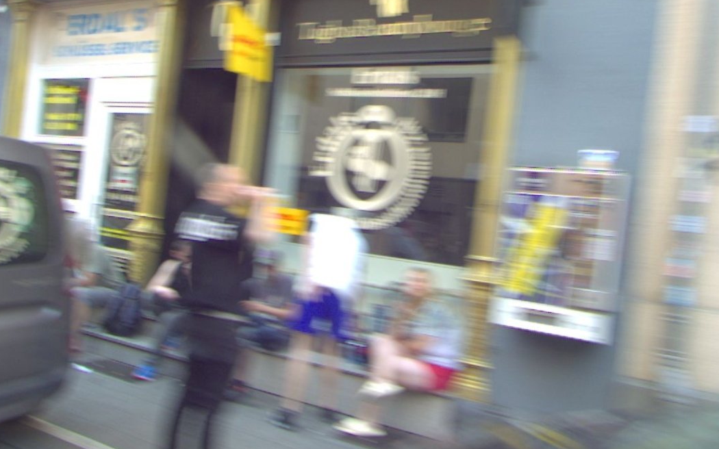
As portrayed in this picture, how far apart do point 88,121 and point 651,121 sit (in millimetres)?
6971

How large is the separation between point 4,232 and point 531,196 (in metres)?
3.14

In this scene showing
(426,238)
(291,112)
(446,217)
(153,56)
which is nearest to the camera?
(291,112)

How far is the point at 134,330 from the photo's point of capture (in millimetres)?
6108

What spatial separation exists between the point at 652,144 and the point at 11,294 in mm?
3877

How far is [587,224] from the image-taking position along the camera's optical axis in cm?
423

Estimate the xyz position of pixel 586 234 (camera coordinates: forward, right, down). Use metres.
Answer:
(4.24, 1.41, 0.06)

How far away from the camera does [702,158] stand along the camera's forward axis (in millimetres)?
4086

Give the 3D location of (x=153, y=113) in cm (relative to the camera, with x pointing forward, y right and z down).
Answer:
(659, -202, -104)

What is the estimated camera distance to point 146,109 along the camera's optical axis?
7.01 m

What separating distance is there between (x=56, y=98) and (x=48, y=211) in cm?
514

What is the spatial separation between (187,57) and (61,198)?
320 centimetres

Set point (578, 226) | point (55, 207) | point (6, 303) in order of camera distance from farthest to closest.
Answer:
point (578, 226), point (55, 207), point (6, 303)

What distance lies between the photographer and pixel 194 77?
22.5ft

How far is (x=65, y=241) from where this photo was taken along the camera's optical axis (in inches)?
150

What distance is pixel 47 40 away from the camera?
7.90m

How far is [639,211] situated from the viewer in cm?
437

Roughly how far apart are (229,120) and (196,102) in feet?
2.08

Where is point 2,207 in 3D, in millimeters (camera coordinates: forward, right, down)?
(4056, -2166, -97)

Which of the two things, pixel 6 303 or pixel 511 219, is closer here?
pixel 6 303

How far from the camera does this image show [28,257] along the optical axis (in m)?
3.67

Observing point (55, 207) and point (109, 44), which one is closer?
point (55, 207)

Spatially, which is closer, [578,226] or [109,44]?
[578,226]
